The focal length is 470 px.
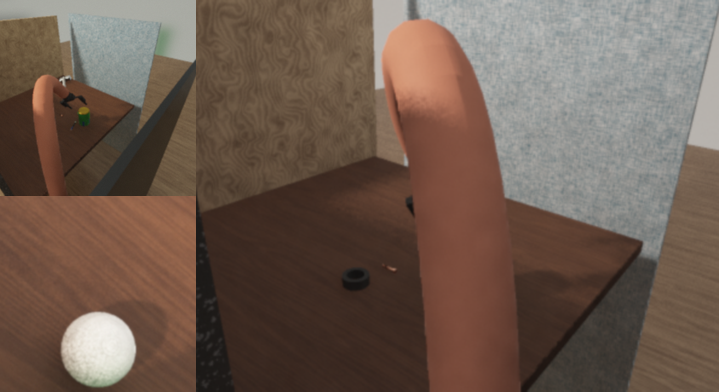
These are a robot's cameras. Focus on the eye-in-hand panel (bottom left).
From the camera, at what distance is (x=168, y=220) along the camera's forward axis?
0.350 meters

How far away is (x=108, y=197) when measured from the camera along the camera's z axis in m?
0.336

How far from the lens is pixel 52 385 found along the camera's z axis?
295 millimetres

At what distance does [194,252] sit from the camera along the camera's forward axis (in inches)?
13.88

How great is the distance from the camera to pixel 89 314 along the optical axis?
281 mm

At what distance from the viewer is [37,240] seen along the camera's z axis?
0.311 metres

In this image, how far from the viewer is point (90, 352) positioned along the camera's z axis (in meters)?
0.264
